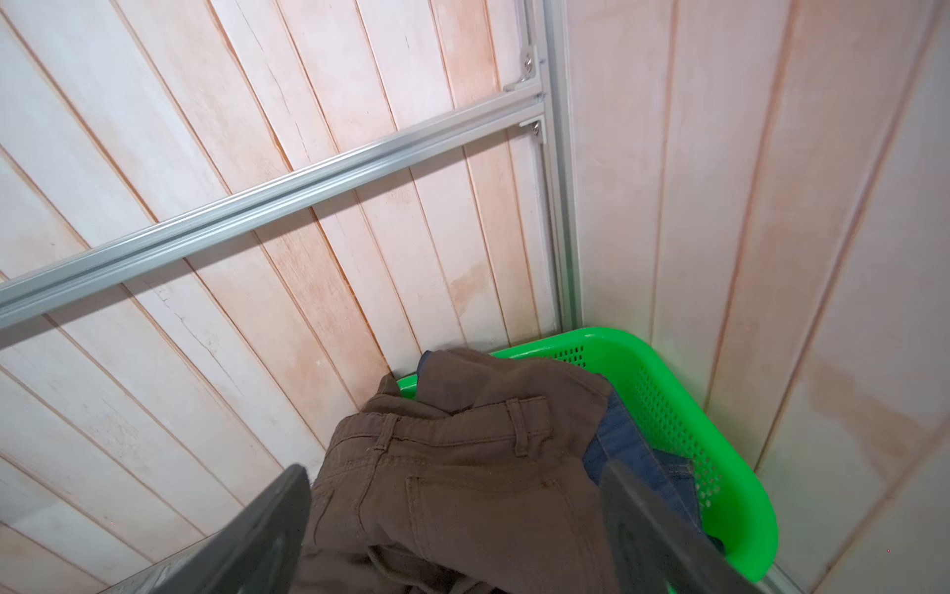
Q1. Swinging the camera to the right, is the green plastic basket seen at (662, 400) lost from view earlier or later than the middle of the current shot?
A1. later

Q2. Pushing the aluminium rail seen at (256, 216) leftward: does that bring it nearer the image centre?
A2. no

